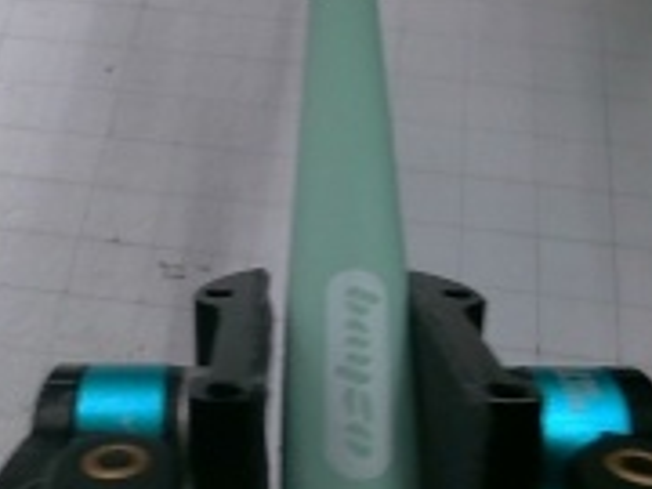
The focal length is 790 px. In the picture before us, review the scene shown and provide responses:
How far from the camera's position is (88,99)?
0.27m

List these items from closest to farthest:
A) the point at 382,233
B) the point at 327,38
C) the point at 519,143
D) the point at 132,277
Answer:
the point at 382,233 → the point at 327,38 → the point at 132,277 → the point at 519,143

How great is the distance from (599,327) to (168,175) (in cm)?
14.2

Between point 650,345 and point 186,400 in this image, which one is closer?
point 186,400

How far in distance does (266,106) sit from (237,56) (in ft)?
0.08

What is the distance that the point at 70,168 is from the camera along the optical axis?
25.5cm

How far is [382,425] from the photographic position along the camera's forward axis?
0.09 metres

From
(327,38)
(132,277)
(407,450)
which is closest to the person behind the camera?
(407,450)

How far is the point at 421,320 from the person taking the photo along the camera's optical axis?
9.8cm

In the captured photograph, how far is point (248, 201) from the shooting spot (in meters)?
0.25

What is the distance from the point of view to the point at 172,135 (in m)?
0.26

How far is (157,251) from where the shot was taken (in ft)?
0.80

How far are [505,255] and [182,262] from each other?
0.10 metres

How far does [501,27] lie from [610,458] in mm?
245

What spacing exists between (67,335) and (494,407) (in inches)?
7.04

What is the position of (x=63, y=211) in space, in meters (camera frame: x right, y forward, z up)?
(-0.085, 0.247, 0.011)

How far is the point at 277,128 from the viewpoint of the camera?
0.27 meters

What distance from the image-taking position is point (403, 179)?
0.26 m

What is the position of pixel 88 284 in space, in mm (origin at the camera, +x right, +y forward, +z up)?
(-73, 236, -12)

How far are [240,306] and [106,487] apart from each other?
0.04 m

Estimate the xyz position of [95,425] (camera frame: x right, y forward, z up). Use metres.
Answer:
(-0.024, 0.080, -0.019)

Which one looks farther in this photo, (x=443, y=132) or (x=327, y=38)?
(x=443, y=132)

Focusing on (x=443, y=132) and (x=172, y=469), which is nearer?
(x=172, y=469)
